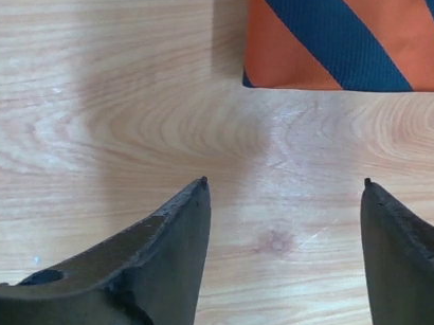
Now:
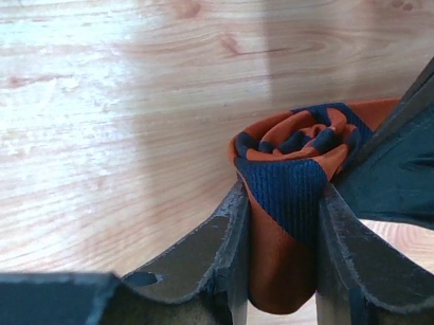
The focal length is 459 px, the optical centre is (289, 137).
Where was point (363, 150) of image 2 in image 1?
moved
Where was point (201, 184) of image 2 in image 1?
[220, 35]
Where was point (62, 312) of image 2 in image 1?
on the gripper
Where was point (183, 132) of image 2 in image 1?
out of view
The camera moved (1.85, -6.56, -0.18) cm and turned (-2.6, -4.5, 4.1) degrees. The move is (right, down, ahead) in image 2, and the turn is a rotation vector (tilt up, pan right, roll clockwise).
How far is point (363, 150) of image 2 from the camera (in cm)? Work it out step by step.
Match in image 1: it moved, so can't triangulate
Estimated depth ≈ 14.8 cm
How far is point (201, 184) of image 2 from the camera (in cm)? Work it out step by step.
Match in image 1: (220, 35)
Lens distortion: small
Corrected for the turn = (220, 35) rotated by (2.6, 4.5, -4.1) degrees = (248, 18)
Disparity in y = 18 - 184 = -166 px
Pixels from centre = 18 - 137 = -119 px
Depth = (focal length × move down - pixels from centre × move ahead) / disparity = (459 × (-6.56) - (-119) × (-0.18)) / (-166) = (-3011.04 - 21.42) / (-166) = -3032.46 / (-166) = 18.3 cm
